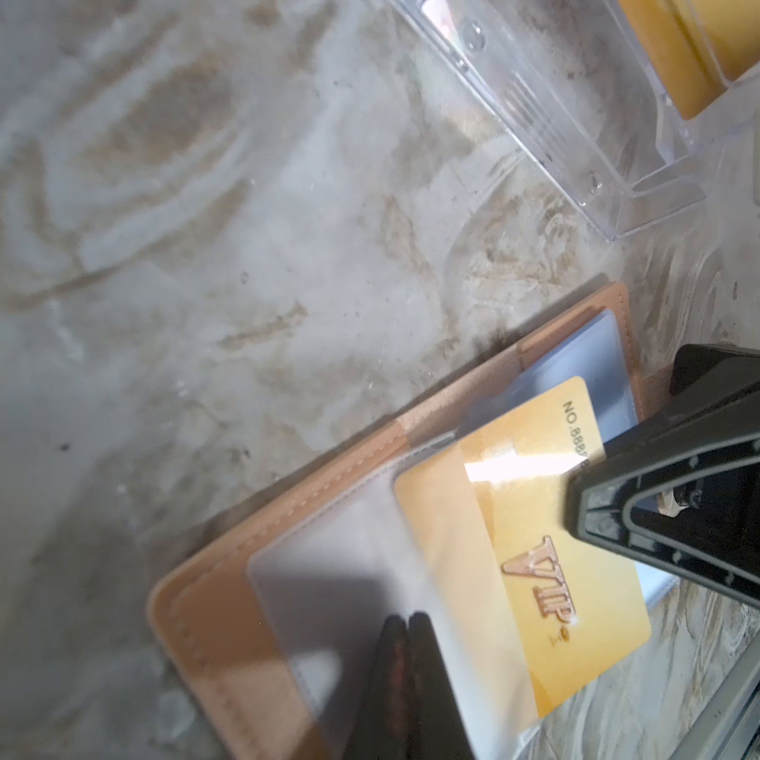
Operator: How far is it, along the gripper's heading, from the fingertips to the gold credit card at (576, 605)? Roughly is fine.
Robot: 0.02 m
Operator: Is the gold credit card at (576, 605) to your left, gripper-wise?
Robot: no
